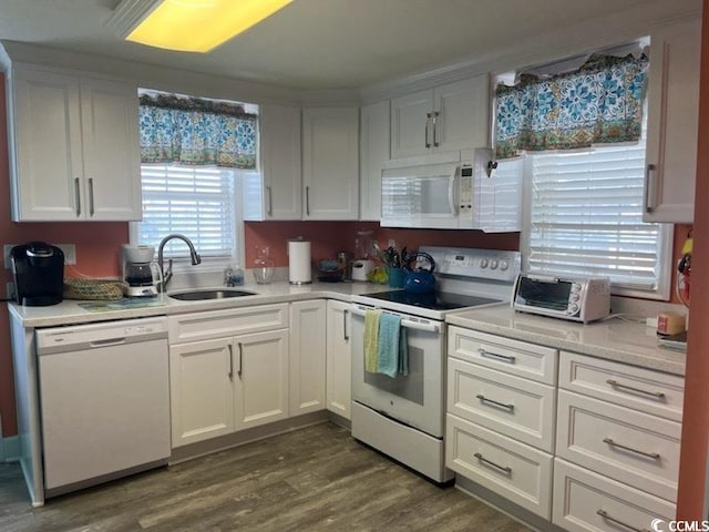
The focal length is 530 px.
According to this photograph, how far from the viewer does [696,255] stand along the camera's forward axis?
1280 mm

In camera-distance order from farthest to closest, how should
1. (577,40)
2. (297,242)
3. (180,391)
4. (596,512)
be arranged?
(297,242)
(180,391)
(577,40)
(596,512)

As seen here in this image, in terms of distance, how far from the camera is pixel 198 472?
2.94 metres

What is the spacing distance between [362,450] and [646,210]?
2033 millimetres

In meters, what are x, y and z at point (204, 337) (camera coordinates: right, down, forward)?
(-0.85, 0.41, 3.03)

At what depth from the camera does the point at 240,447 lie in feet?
10.7

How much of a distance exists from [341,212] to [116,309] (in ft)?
5.53

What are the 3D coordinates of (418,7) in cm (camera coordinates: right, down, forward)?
(27, -111, 228)

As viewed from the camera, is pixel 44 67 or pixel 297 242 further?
pixel 297 242

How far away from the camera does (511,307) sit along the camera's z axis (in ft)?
9.30

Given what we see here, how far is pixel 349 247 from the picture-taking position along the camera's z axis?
4.31 meters

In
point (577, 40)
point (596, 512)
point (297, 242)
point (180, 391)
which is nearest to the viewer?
point (596, 512)

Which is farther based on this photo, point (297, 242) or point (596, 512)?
point (297, 242)

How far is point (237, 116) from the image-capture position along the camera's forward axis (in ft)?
11.7

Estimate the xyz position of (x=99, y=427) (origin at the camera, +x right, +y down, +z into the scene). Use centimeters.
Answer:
(-129, 81, 269)

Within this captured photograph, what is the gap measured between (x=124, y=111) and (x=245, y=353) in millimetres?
1567

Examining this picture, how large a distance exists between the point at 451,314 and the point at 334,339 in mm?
1035

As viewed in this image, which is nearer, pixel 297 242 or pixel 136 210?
pixel 136 210

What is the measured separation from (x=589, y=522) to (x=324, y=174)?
264 centimetres

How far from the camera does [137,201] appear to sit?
314 centimetres

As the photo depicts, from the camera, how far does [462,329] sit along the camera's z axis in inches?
103

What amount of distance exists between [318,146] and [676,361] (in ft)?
8.68

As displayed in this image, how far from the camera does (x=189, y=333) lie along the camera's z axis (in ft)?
9.78
